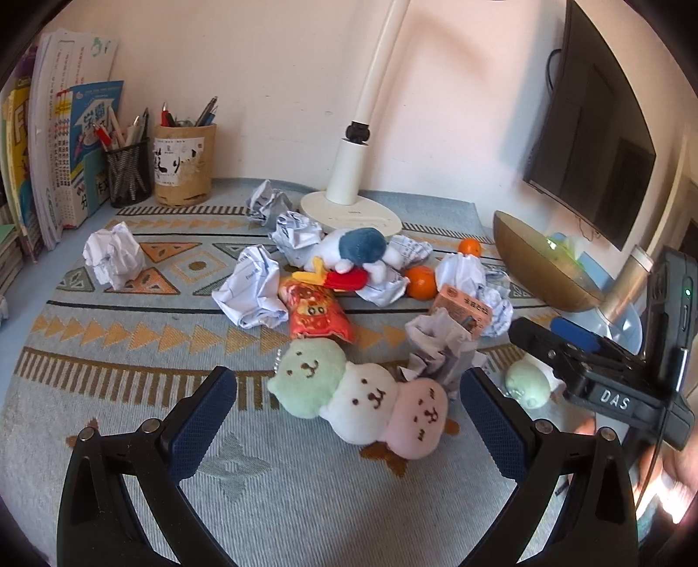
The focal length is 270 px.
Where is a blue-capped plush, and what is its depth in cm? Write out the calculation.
Location: (362, 247)
Opposite edges: (339, 251), (385, 241)
Size in the image = √((385 - 339)² + (251 - 241)²) = 47 px
Real size ≈ 3.9 cm
Depth = focal length × real size / size in the image = 270 × 3.9 / 47 = 22.4 cm
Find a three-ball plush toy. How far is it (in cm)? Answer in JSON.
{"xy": [367, 408], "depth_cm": 14.1}
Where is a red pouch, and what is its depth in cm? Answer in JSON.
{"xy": [316, 313], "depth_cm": 19.4}
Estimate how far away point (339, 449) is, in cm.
14.4
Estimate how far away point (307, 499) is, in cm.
11.5
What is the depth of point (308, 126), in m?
0.381
